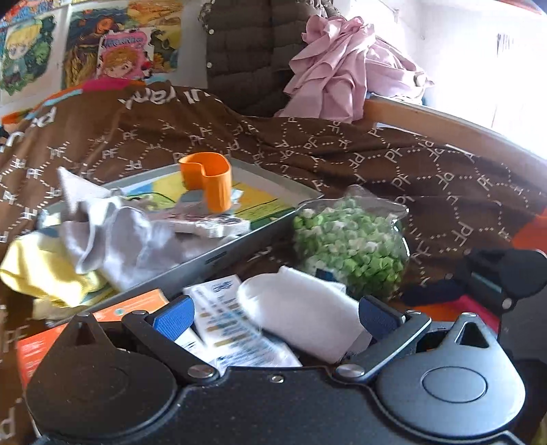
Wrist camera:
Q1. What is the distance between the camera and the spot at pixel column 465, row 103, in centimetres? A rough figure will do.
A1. 188 centimetres

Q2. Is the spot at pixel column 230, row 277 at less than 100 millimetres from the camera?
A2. no

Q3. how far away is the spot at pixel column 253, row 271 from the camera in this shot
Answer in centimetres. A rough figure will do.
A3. 26 centimetres

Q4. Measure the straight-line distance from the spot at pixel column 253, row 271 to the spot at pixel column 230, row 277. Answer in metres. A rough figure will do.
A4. 0.04 metres

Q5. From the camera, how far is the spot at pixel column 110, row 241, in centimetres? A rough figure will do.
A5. 19 centimetres

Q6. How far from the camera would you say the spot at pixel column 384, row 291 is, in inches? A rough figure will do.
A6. 10 inches

